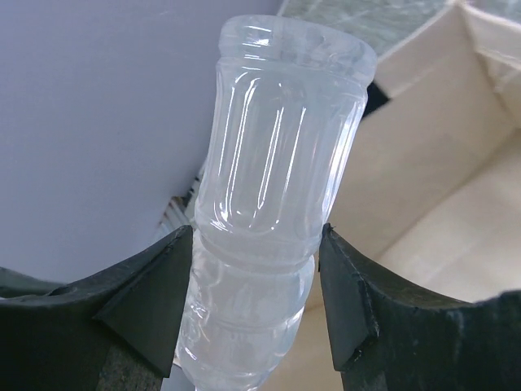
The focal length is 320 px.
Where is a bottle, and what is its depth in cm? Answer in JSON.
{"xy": [294, 77], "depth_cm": 10.7}
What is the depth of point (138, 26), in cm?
47.8
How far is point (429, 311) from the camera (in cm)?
4.6
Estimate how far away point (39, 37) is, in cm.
41.8
